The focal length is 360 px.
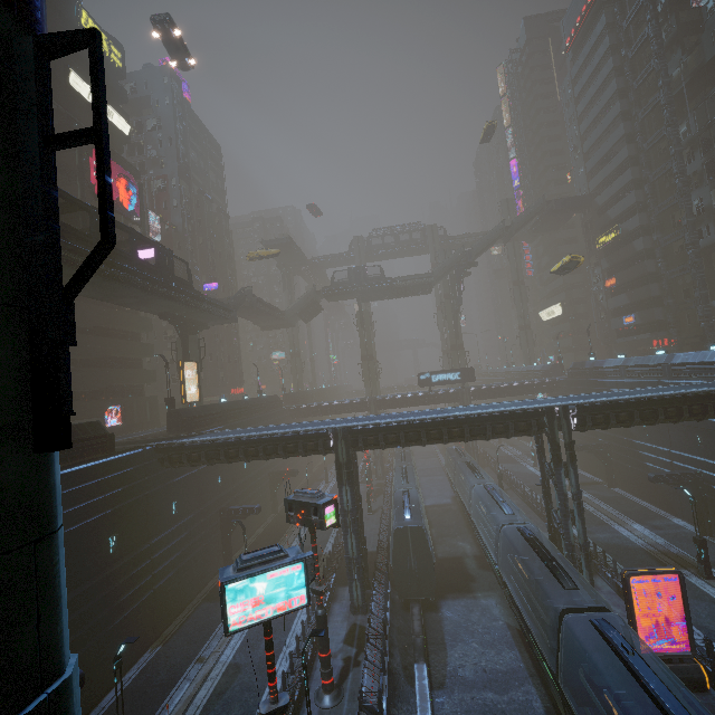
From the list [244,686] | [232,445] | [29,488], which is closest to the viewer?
[29,488]

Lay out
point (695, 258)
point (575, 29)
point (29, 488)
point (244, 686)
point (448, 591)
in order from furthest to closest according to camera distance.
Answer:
point (575, 29)
point (695, 258)
point (448, 591)
point (244, 686)
point (29, 488)

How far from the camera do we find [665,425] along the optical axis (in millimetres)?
31203

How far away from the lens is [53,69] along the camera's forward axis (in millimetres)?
32375

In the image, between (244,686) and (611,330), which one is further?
(611,330)

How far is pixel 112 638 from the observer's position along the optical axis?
758 inches

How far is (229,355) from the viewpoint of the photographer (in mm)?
59938

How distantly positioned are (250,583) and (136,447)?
16.7 metres

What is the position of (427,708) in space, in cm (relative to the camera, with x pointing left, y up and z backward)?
(-317, -1596, -1623)

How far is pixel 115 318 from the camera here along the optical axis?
3628cm

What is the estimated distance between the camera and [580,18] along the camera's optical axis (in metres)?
49.9

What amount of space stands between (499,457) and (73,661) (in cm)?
6197

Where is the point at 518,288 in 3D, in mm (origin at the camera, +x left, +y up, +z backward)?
(-32174, 13693, -71250)

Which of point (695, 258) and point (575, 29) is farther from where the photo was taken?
point (575, 29)

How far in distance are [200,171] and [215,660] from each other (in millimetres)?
64311

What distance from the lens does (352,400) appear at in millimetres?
52062

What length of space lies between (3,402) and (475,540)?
3736cm

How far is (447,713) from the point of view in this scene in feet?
54.7

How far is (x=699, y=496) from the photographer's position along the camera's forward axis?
27.5 metres

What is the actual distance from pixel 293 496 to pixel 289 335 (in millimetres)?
60217

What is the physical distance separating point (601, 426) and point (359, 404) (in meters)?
35.0

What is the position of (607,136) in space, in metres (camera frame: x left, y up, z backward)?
(-34.35, 30.36, -49.19)

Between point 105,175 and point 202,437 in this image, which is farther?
point 202,437
